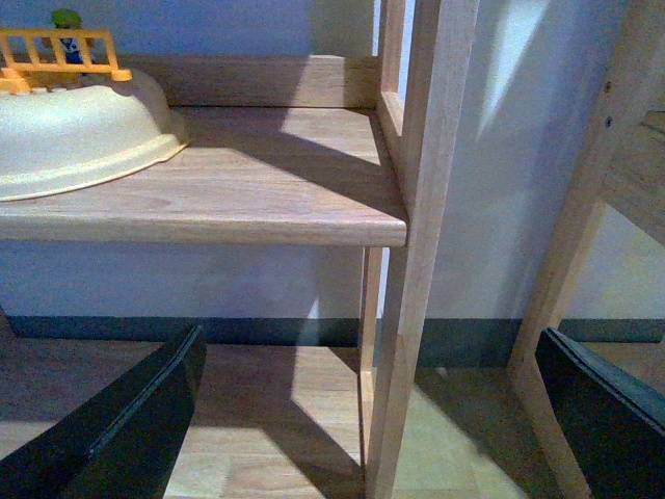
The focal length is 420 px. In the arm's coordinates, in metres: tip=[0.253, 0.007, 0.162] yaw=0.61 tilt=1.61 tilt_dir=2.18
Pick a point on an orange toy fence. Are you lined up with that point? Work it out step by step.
Orange toy fence: at (57, 53)
Spot straight below the gripper: (357, 461)
Gap right in the picture: about -0.204 m
Gap up in the picture: about 0.243 m
Picture right, in the arm's axes = (cos(yaw), sin(yaw)) = (cos(0.61), sin(0.61)) = (0.820, 0.573)
Picture up, in the arm's axes = (-sin(yaw), cos(yaw)) = (-0.573, 0.820)
Move = gap right * picture right + gap up * picture up = -0.204 * (0.820, 0.573) + 0.243 * (-0.573, 0.820) = (-0.307, 0.082) m
Goal = tip + move = (0.253, 0.007) + (-0.307, 0.082) = (-0.054, 0.089) m
Distance to move = sqrt((-0.307)^2 + 0.082^2) = 0.318 m
Lined up (within 0.02 m)? 0.318 >= 0.02, so no
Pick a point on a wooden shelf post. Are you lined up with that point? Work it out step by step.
Wooden shelf post: at (416, 251)
Spot straight below the gripper: (357, 461)
Gap right in the picture: about 0.045 m
Gap up in the picture: about 0.146 m
Picture right, in the arm's axes = (cos(yaw), sin(yaw)) = (cos(0.61), sin(0.61)) = (0.820, 0.573)
Picture up, in the arm's axes = (-sin(yaw), cos(yaw)) = (-0.573, 0.820)
Move = gap right * picture right + gap up * picture up = 0.045 * (0.820, 0.573) + 0.146 * (-0.573, 0.820) = (-0.047, 0.146) m
Goal = tip + move = (0.253, 0.007) + (-0.047, 0.146) = (0.206, 0.153) m
Distance to move = sqrt((-0.047)^2 + 0.146^2) = 0.153 m
Lined up (within 0.02 m)? 0.153 >= 0.02, so no
